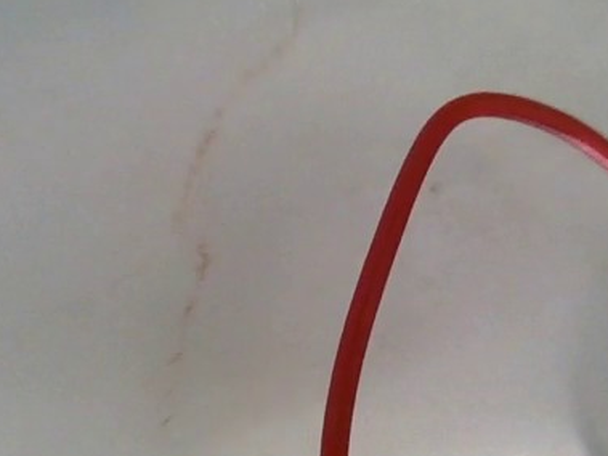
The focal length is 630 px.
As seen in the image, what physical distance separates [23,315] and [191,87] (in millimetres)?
50

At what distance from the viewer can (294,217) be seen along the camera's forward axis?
11.3 centimetres

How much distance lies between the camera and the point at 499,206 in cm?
11.4

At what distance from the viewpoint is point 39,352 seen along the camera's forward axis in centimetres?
11.3

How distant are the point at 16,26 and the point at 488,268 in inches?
3.59

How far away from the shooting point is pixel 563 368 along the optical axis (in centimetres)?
11.8

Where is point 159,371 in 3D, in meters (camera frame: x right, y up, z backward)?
(-0.026, -0.026, -0.114)

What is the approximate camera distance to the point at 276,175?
0.11 m

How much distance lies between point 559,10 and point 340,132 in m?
0.04

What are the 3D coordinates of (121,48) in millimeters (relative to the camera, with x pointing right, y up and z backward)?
(-30, 30, -108)

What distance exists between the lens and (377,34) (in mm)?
110

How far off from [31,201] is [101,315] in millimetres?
23

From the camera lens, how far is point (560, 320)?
0.383 feet

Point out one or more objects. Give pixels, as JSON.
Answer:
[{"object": "red cable", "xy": [364, 307]}]

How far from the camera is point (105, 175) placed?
0.362 ft
